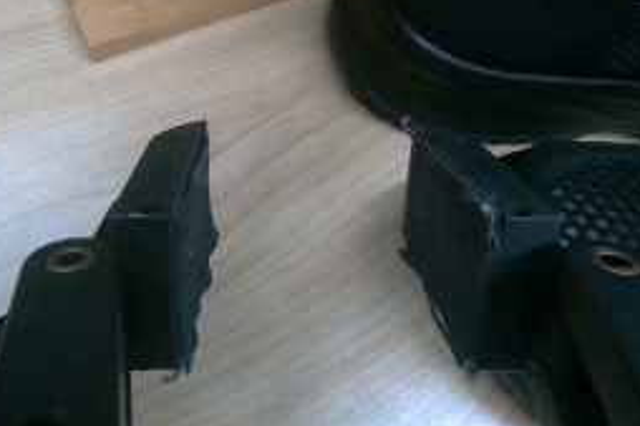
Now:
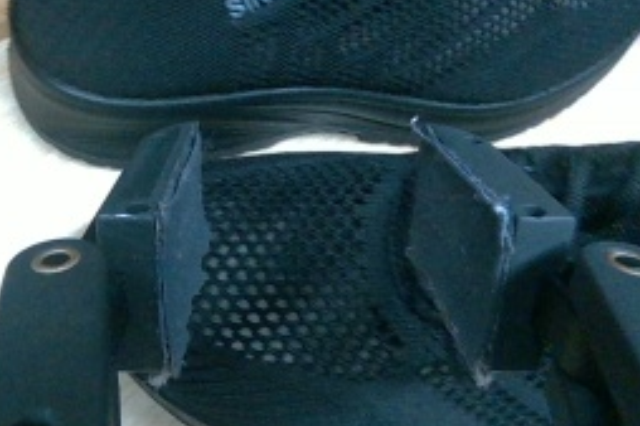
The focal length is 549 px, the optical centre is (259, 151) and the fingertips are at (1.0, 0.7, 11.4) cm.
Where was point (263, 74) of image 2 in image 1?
[637, 63]
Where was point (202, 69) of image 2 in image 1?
[578, 47]
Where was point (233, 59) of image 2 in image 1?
[617, 42]
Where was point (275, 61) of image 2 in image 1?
out of view
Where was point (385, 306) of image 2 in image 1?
out of view
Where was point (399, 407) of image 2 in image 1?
out of view
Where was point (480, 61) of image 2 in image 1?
out of view
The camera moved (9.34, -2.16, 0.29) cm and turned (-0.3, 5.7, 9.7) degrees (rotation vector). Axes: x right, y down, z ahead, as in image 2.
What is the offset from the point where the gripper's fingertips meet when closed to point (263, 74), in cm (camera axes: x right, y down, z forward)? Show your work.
Same point in image 1: (637, 63)
Lens distortion: small
Corrected for the turn = (637, 63) rotated by (0.3, -5.7, -9.7) degrees = (543, 11)
Parallax in x = 543 - 263 = 280 px
Pixels from centre = 543 - 259 = 284 px
Depth = (focal length · move right - pixels from centre · move ahead) / parallax = (549 · 9.34 - 284 · 0.29) / 280 = (5127.66 - 82.36) / 280 = 5045.3 / 280 = 18.0 cm
Right of the camera = (x - centre x) · depth / focal length = (263 - 259) · 18.0 / 549 = 0.1 cm
Down from the camera = (y - centre y) · depth / focal length = (74 - 151) · 18.0 / 549 = -2.5 cm
Offset = (right, down, depth) - fingertips = (0.1, -2.5, 18.0) - (1.0, 0.7, 11.4) = (-0.9, -3.2, 6.6) cm
Would the fingertips close on that exact spot? no
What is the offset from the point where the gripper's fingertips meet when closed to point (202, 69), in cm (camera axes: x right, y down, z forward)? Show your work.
Same point in image 1: (578, 47)
Lens distortion: small
Corrected for the turn = (578, 47) rotated by (0.3, -5.7, -9.7) degrees = (488, 4)
Parallax in x = 488 - 202 = 286 px
Pixels from centre = 488 - 259 = 229 px
Depth = (focal length · move right - pixels from centre · move ahead) / parallax = (549 · 9.34 - 229 · 0.29) / 286 = (5127.66 - 66.41) / 286 = 5061.25 / 286 = 17.7 cm
Right of the camera = (x - centre x) · depth / focal length = (202 - 259) · 17.7 / 549 = -1.8 cm
Down from the camera = (y - centre y) · depth / focal length = (69 - 151) · 17.7 / 549 = -2.6 cm
Offset = (right, down, depth) - fingertips = (-1.8, -2.6, 17.7) - (1.0, 0.7, 11.4) = (-2.8, -3.3, 6.3) cm
Would the fingertips close on that exact spot? no
